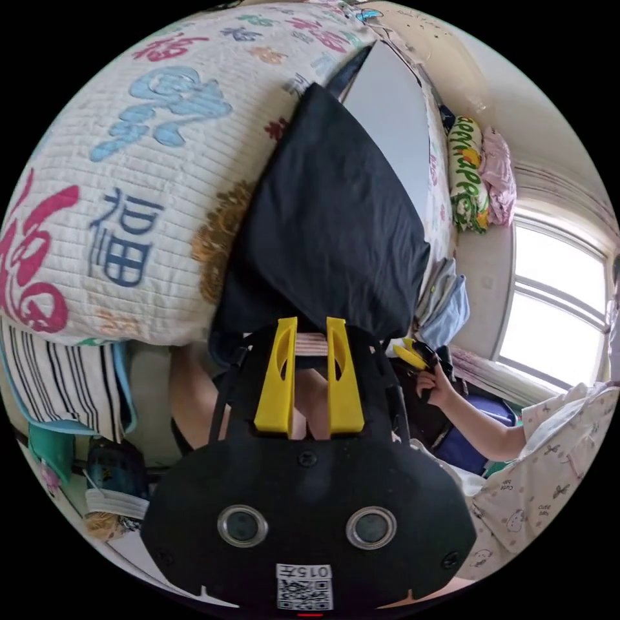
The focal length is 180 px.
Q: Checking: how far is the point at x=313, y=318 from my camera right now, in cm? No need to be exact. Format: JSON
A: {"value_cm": 26}
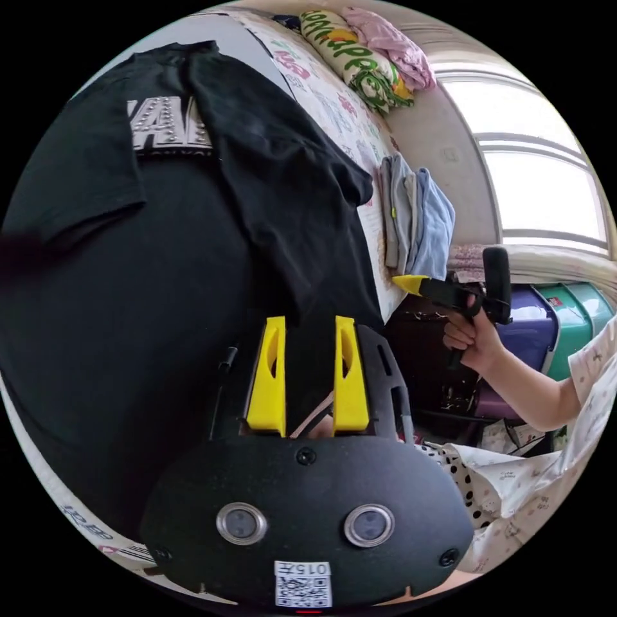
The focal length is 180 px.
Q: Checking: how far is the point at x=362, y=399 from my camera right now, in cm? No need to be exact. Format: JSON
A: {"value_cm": 7}
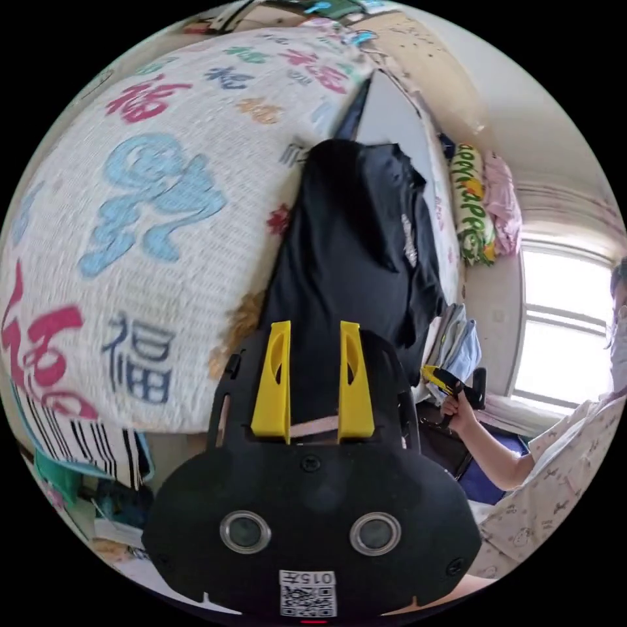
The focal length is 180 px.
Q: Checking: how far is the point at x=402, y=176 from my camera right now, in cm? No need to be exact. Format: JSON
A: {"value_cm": 34}
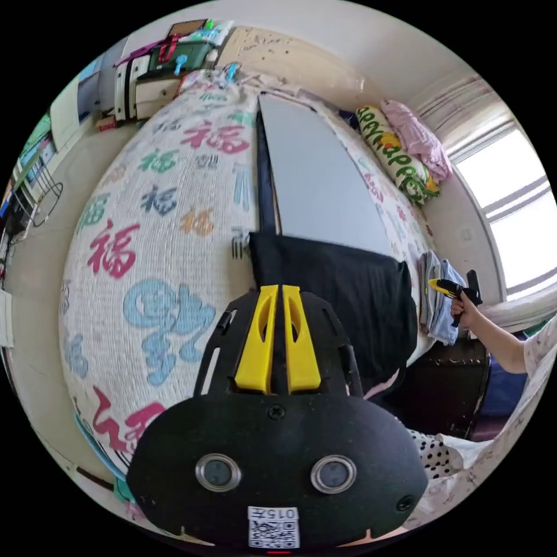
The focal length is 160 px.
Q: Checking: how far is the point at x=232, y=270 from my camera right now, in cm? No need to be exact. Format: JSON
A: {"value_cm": 27}
